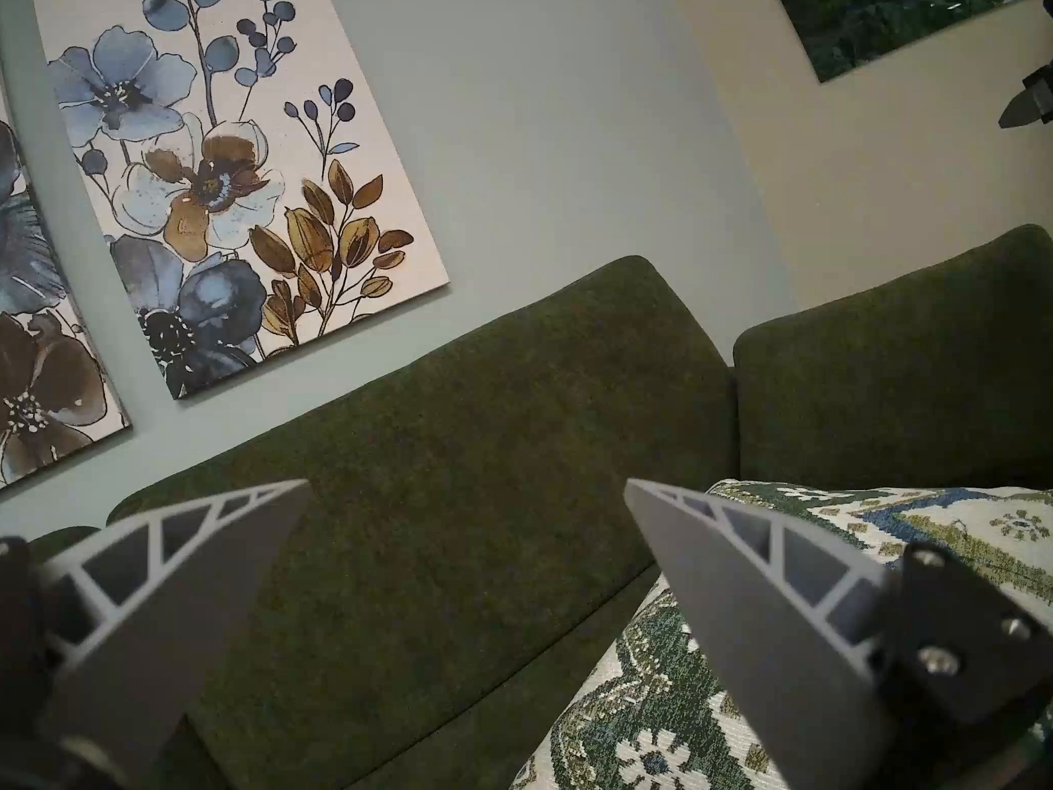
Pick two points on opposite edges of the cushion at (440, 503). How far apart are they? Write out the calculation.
Real size ~ 43.4 cm
Endpoints: (380, 379), (520, 669)
Apparent size = sqrt((520 - 380)**2 + (669 - 379)**2) = 322 px
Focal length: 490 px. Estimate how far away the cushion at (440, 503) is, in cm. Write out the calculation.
Distance = focal length * real size / apparent size = 490 * 43.4 / 322 = 66.0 cm
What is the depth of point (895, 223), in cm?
126.4
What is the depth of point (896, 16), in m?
0.981
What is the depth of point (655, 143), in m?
1.409
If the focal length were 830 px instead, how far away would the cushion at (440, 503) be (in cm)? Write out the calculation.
Distance = focal length * real size / apparent size = 830 * 43.4 / 322 = 111.9 cm
